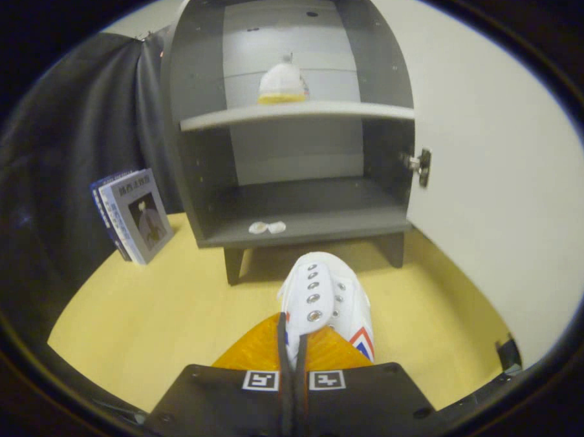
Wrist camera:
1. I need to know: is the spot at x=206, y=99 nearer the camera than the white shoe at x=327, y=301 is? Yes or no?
no
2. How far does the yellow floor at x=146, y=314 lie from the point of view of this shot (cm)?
about 32 cm
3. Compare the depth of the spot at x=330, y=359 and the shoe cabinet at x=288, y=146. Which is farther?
the shoe cabinet at x=288, y=146
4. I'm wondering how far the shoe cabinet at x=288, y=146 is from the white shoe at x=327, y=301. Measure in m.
about 0.49 m
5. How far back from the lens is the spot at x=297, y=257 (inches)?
about 18 in
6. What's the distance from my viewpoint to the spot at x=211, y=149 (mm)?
about 369 mm
